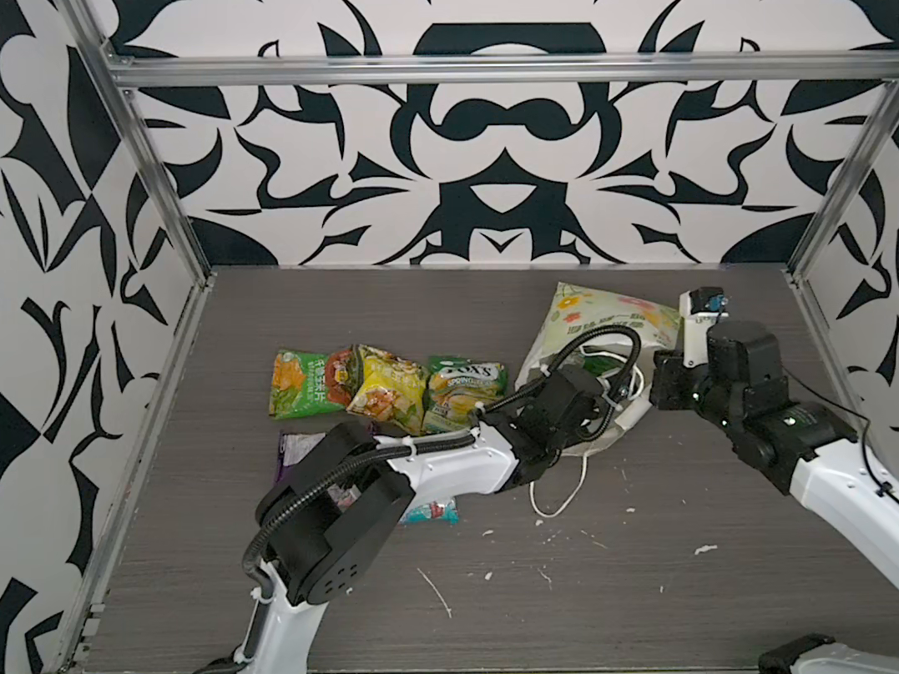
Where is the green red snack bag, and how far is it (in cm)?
(305, 384), 102.4 cm
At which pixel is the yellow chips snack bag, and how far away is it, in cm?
(391, 389), 97.8 cm
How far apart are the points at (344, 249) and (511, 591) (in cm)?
71.1
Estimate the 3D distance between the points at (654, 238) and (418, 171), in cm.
47.3
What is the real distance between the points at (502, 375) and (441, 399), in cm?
11.4
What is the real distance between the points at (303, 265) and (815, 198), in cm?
98.5
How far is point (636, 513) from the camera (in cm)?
92.5
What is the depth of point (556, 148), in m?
1.09
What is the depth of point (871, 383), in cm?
106.2
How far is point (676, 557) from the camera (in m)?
0.88
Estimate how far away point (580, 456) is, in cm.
89.2
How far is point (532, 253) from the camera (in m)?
1.26
